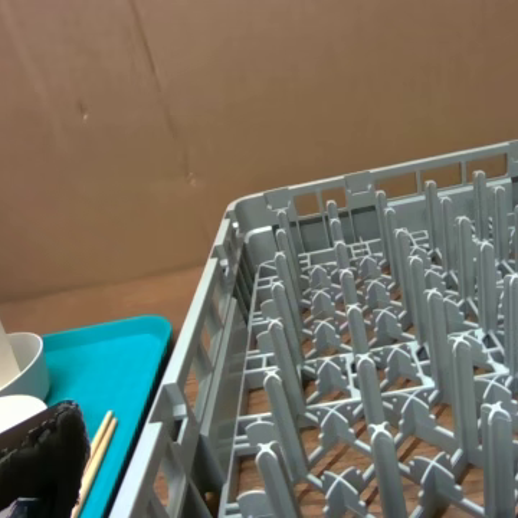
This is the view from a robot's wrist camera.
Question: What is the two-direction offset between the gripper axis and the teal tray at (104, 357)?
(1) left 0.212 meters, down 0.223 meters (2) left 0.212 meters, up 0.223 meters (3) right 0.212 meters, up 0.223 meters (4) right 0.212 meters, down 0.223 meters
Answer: 1

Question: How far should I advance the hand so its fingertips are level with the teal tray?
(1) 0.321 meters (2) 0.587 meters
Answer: 1

